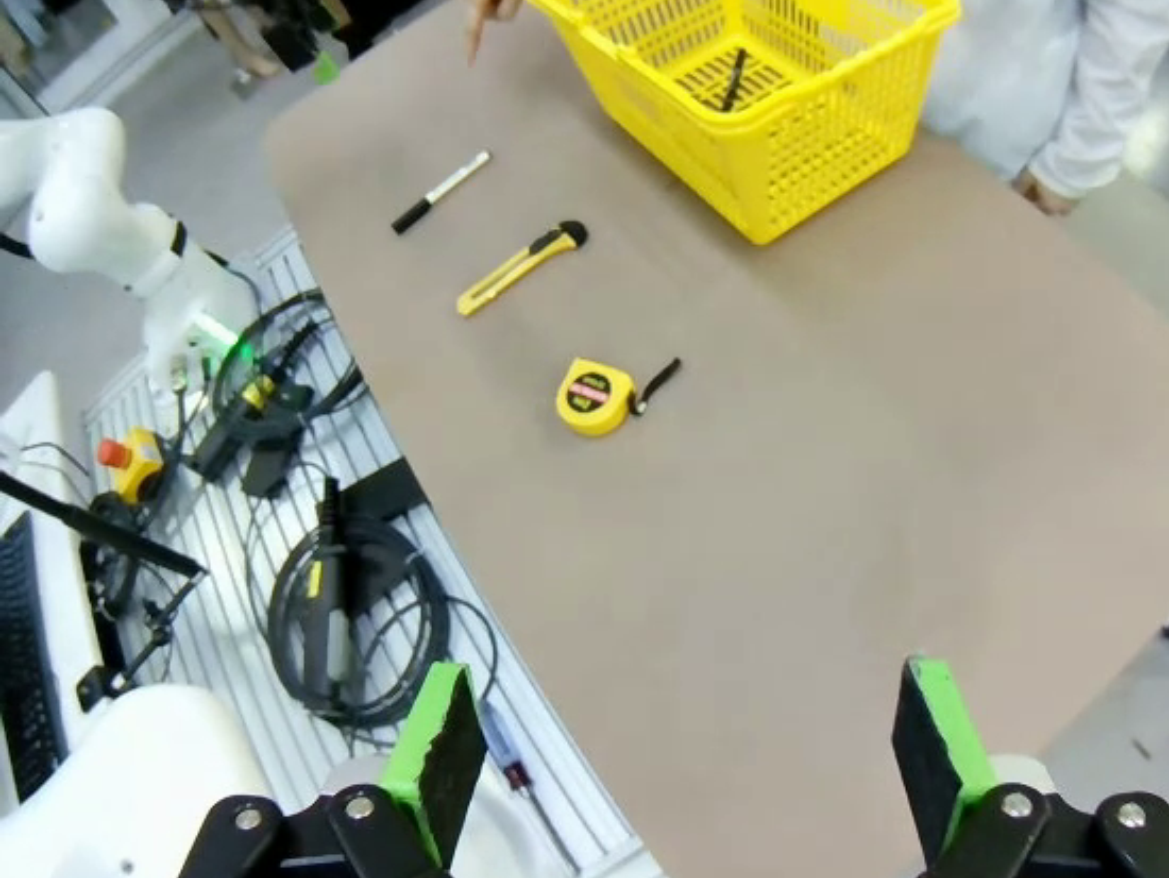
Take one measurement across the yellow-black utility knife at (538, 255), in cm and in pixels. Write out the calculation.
Real span: about 14.3 cm
Opposite edges: (457, 306), (583, 227)
Span in pixels = sqrt((583 - 457)^2 + (306 - 227)^2) = 149 px
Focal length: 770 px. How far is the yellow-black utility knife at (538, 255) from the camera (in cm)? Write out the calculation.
Distance = focal length * real span / span in pixels = 770 * 14.3 / 149 = 73.9 cm
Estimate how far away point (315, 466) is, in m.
0.858
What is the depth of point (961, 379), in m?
0.589
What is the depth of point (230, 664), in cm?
77.0
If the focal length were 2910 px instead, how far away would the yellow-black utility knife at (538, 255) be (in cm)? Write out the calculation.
Distance = focal length * real span / span in pixels = 2910 * 14.3 / 149 = 279.3 cm
